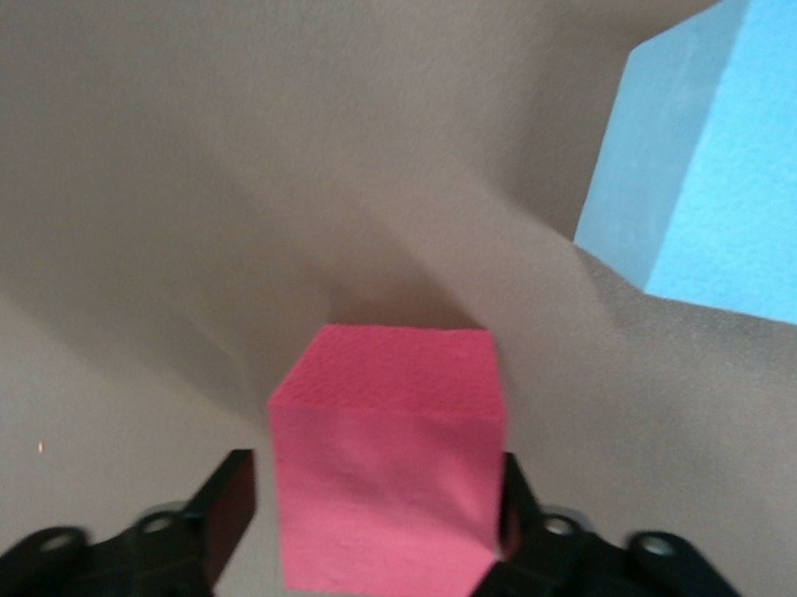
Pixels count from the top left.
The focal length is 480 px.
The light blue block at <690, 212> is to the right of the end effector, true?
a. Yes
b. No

a.

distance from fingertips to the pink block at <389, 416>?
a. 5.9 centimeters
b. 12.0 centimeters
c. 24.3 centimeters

a.

